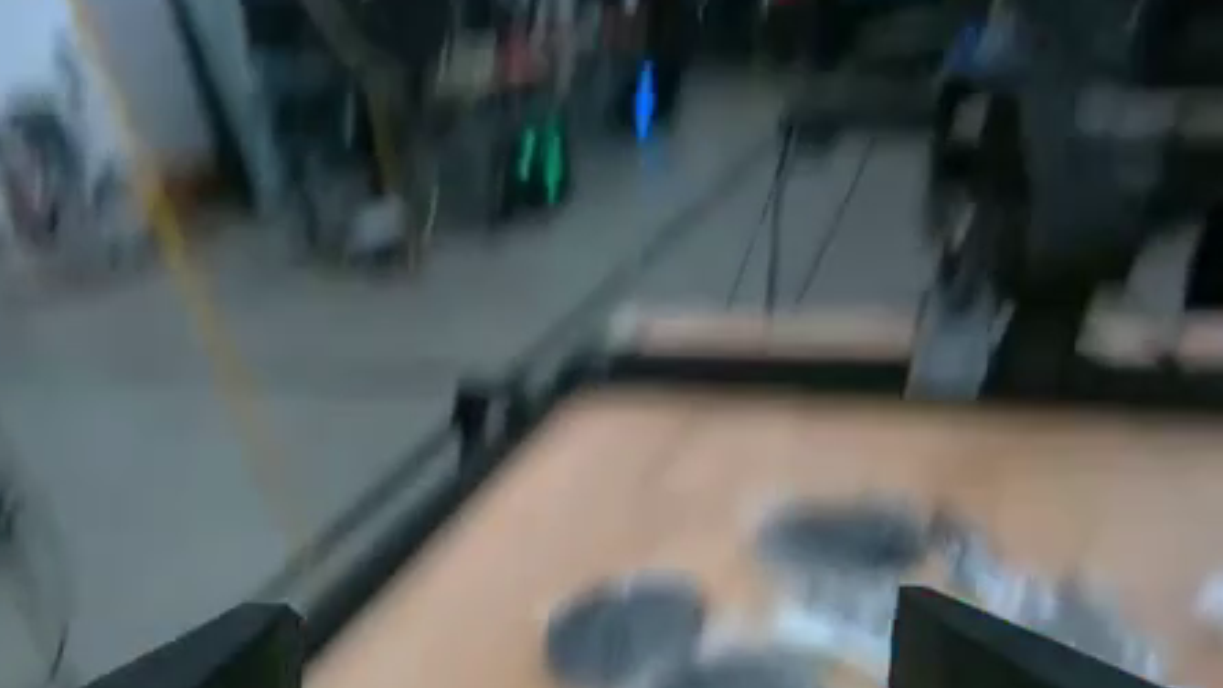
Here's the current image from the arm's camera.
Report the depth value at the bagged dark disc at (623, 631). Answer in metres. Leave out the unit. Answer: 0.484
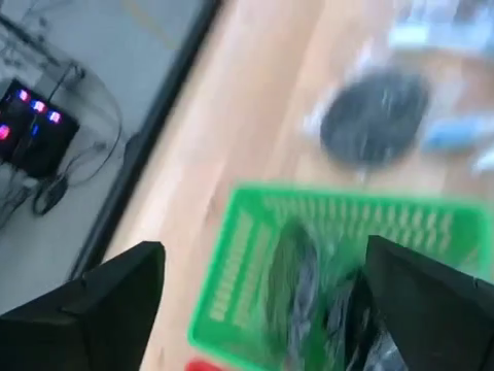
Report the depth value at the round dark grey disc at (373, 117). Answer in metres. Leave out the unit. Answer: 0.261
